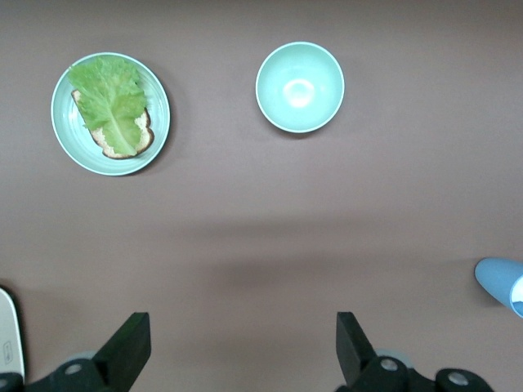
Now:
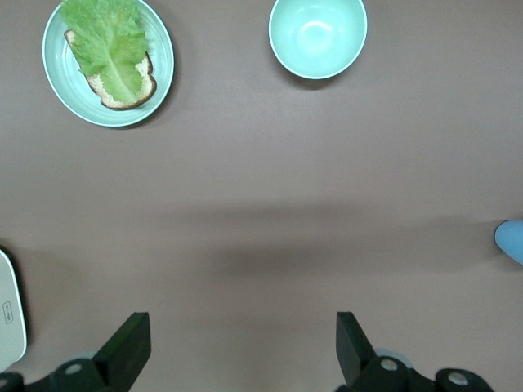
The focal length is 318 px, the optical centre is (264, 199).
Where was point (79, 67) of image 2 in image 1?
[84, 122]
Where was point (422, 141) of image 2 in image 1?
[401, 184]
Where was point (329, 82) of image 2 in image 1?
[313, 133]
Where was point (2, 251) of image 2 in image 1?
[5, 293]
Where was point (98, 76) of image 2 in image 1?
[101, 130]
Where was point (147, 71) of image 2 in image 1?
[145, 124]
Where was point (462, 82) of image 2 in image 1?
[435, 131]
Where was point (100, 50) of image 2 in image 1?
[103, 107]
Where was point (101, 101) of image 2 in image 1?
[103, 152]
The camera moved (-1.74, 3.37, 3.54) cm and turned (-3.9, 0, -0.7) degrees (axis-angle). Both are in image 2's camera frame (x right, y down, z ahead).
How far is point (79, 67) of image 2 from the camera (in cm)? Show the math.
In image 1: (84, 122)
Lens distortion: small
With the camera's turn undone = (84, 122) rotated by (3.9, 0, 0.7) degrees = (82, 96)
Disparity in y = 96 - 67 = 29 px
Pixels from centre = 96 - 199 = -103 px
Depth = (focal length × move down - pixels from centre × move ahead) / disparity = (318 × 3.37 - (-103) × 3.54) / 29 = (1071.66 - (-364.62)) / 29 = 1436.28 / 29 = 49.5 cm
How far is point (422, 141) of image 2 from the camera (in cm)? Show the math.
In image 1: (401, 184)
Lens distortion: small
With the camera's turn undone = (401, 184) rotated by (3.9, 0, 0.7) degrees = (402, 164)
Disparity in y = 164 - 141 = 23 px
Pixels from centre = 164 - 199 = -35 px
Depth = (focal length × move down - pixels from centre × move ahead) / disparity = (318 × 3.37 - (-35) × 3.54) / 23 = (1071.66 - (-123.9)) / 23 = 1195.56 / 23 = 52.0 cm
